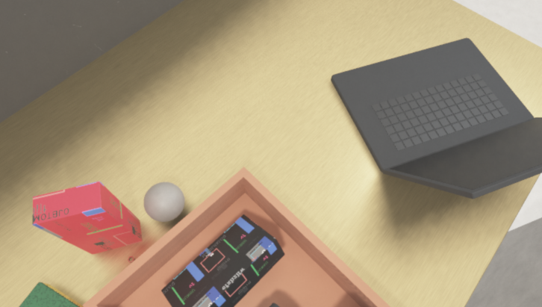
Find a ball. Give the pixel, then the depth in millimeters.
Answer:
(163, 202), 569 millimeters

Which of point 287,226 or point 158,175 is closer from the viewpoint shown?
point 287,226

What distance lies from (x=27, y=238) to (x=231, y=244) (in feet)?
1.16

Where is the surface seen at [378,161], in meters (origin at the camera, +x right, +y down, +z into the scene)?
(0.203, 0.015, 0.673)

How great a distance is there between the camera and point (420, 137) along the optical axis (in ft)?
2.29

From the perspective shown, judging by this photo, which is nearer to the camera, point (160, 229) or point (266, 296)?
point (266, 296)

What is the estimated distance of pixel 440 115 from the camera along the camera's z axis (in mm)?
723

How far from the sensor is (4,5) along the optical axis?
57.8 cm

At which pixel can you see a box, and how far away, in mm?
(86,218), 461 mm

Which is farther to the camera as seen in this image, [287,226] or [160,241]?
[287,226]

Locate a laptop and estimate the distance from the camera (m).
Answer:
[454,122], 0.717 m

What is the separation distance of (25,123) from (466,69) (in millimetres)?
928

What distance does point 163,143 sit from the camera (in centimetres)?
69.0

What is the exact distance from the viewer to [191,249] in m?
0.60

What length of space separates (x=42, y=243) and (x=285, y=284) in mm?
412

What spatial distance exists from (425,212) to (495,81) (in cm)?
35.7

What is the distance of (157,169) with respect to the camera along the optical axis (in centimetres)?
66.4

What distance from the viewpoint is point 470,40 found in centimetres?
82.3

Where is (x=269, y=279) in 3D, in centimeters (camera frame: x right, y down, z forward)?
(-0.2, 20.5, 57.8)

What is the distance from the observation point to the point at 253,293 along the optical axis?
0.57 metres
